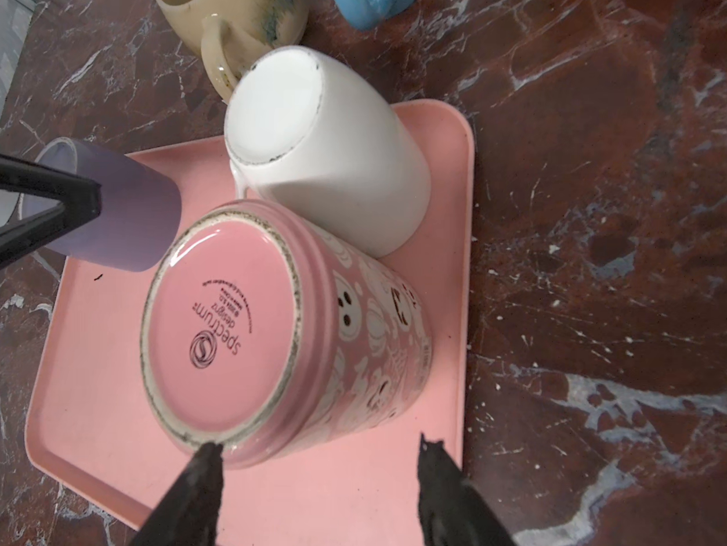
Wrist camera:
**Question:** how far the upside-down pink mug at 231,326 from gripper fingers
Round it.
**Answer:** roughly 0.05 meters

